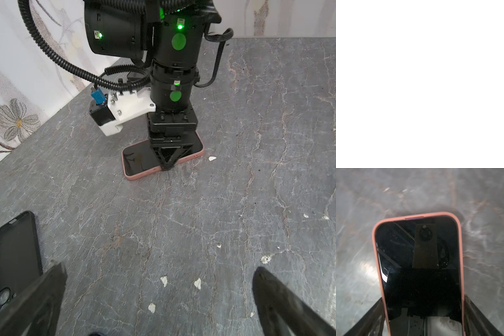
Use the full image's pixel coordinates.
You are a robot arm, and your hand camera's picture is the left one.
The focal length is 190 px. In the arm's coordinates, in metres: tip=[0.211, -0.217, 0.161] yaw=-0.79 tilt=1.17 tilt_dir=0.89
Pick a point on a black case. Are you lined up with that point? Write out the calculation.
Black case: at (14, 262)
Going straight down, the gripper lands at: (190, 306)
Offset right in the picture ≈ -0.269 m
Offset up in the picture ≈ 0.061 m
Picture right, in the arm's axes = (cos(yaw), sin(yaw)) = (cos(-0.79), sin(-0.79)) = (0.704, -0.710)
Picture up, in the arm's axes = (-sin(yaw), cos(yaw)) = (0.710, 0.704)
Move = offset right × picture right + offset up × picture up = -0.269 × (0.704, -0.710) + 0.061 × (0.710, 0.704) = (-0.146, 0.234) m
New position = tip + move = (0.211, -0.217) + (-0.146, 0.234) = (0.065, 0.017) m
Length of the move = √((-0.146)² + 0.234²) = 0.276 m
Lined up (within 0.02 m)? 0.276 ≥ 0.02, so no
